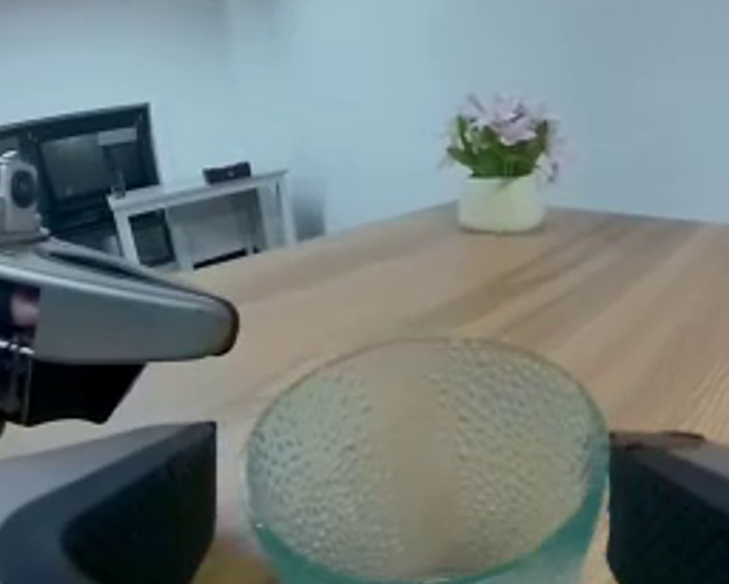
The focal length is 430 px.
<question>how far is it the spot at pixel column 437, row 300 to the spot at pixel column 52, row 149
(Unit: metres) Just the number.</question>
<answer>3.60</answer>
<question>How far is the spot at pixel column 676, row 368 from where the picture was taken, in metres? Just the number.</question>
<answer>0.22</answer>
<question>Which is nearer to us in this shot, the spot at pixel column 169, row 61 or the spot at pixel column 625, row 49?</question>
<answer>spot at pixel column 625, row 49</answer>
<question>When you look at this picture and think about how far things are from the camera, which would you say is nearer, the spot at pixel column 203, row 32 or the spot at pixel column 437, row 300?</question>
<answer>spot at pixel column 437, row 300</answer>
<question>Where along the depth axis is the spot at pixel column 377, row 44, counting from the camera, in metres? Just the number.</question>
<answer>1.73</answer>
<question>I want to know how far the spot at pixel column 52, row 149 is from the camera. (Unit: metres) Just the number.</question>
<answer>2.81</answer>
